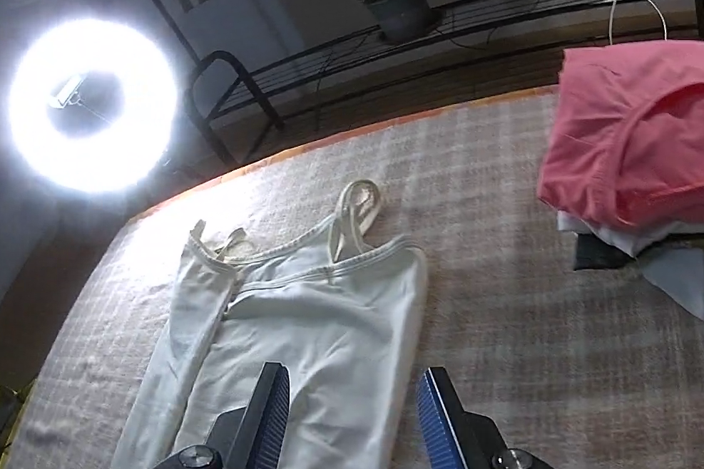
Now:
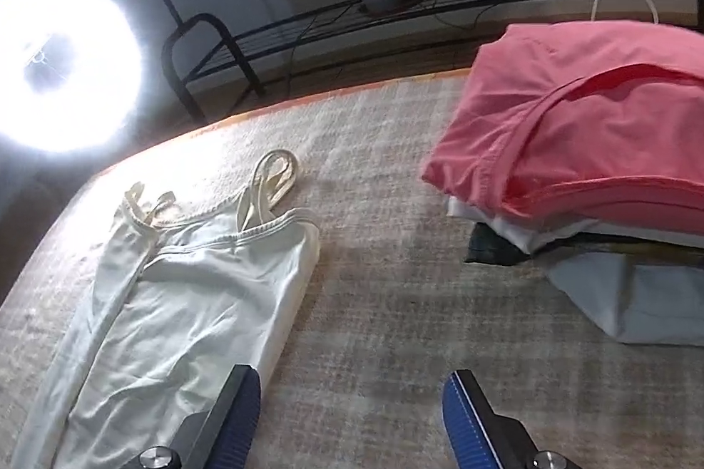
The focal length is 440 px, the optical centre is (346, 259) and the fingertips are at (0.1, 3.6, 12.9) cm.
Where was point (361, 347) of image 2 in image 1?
[490, 358]
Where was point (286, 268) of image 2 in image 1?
[397, 293]
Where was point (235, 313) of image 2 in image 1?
[349, 341]
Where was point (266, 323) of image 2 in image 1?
[387, 347]
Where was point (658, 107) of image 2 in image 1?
out of view
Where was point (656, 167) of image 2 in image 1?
out of view
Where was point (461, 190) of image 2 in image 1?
[577, 206]
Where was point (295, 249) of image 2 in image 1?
[405, 274]
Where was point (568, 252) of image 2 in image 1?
[659, 252]
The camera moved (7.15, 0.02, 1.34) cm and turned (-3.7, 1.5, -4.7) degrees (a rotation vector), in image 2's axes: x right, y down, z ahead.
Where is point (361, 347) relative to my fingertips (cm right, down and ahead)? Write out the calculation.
Same point in image 1: (490, 358)
Lens distortion: too large to triangulate
Estimated depth: about 26.1 cm
Right of the camera = (x - centre x) * depth / focal length = (361 - 346) * 26.1 / 440 = 0.9 cm
Down from the camera = (y - centre y) * depth / focal length = (347 - 259) * 26.1 / 440 = 5.2 cm
From the fingertips = (right, down, depth) - fingertips = (0.9, 5.2, 26.1) - (0.1, 3.6, 12.9) = (0.8, 1.6, 13.2) cm
Between the fingers? no
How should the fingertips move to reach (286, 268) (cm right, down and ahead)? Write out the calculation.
Same point in image 1: (397, 293)
Lens distortion: small
With the camera's turn undone = (397, 293) rotated by (3.7, -1.5, 4.7) degrees = (383, 268)
Shift in x = 383 - 286 = 97 px
Pixels from centre = 383 - 346 = 37 px
Depth = (focal length * move right - pixels from centre * move ahead) / shift = (440 * 7.15 - 37 * 1.34) / 97 = (3146 - 49.58) / 97 = 3096.42 / 97 = 31.9 cm
Right of the camera = (x - centre x) * depth / focal length = (286 - 346) * 31.9 / 440 = -4.3 cm
Down from the camera = (y - centre y) * depth / focal length = (268 - 259) * 31.9 / 440 = 0.7 cm
From the fingertips = (right, down, depth) - fingertips = (-4.3, 0.7, 31.9) - (0.1, 3.6, 12.9) = (-4.4, -2.9, 19.0) cm
Between the fingers? no
